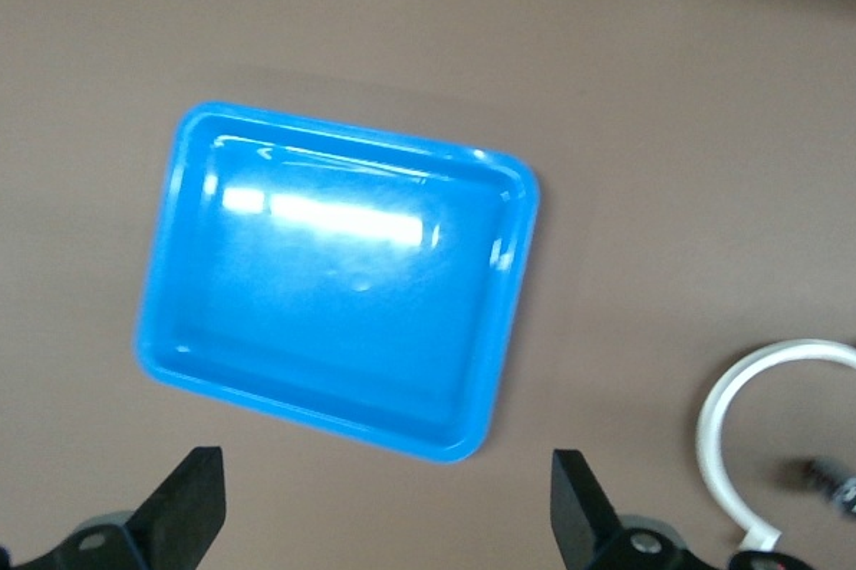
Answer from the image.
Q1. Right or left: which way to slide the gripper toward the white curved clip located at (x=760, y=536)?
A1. right

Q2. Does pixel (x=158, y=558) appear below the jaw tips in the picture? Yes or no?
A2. Yes

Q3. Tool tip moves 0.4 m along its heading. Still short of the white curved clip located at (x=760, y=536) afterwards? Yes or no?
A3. No

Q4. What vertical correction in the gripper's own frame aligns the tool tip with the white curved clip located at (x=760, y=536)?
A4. Down: 0.171 m

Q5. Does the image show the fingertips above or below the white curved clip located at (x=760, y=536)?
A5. Above

